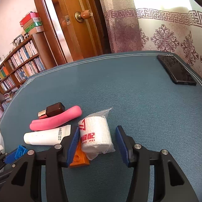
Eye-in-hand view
Depth ordering question: the surface at (143,37) in front of the wrapped bandage roll near (97,134) relative to the camera? True or false?
Answer: False.
What's the depth to the white tube near (47,136)?
Answer: Roughly 123 millimeters.
Tell me how far into the scene the orange brick near (79,160) sits, measured from the camera.
Answer: Roughly 93 millimeters.
How far away from the viewer does the surface at (103,69) sit?
Answer: Roughly 259 millimeters.
I'm checking: the bench near (145,101) further than 80 millimeters from the camera? True or false?
Answer: True.
Which is nearer in depth, the surface at (87,147) or the surface at (35,133)?
Answer: The surface at (87,147).
